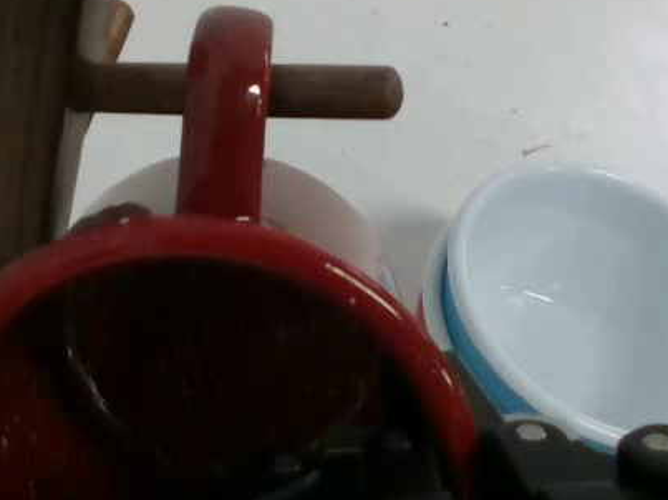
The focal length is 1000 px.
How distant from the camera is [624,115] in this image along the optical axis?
66.2 centimetres

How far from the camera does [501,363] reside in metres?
0.41

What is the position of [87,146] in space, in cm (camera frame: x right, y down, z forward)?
(-12.4, -5.2, 49.9)

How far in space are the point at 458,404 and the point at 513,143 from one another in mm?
475

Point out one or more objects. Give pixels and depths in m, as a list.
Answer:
- bowls [594, 303]: 0.505 m
- horizontal peg [338, 93]: 0.169 m
- red mug [181, 394]: 0.225 m

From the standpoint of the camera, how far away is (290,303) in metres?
0.22

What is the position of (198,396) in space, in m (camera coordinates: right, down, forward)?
(-0.031, 0.033, 0.226)

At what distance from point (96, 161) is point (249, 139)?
1.166 feet

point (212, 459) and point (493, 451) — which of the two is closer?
point (493, 451)

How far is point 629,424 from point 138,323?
30.2cm

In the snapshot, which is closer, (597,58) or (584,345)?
(584,345)

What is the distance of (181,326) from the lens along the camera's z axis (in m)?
0.22

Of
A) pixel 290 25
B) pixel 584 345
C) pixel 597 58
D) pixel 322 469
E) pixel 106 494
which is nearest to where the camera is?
pixel 322 469

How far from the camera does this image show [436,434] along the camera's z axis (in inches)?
6.11

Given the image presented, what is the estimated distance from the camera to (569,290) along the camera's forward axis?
50.9cm

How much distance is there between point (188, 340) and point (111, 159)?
0.975 ft

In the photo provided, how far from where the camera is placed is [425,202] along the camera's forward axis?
1.855 feet

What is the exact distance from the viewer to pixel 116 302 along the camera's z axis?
218 mm
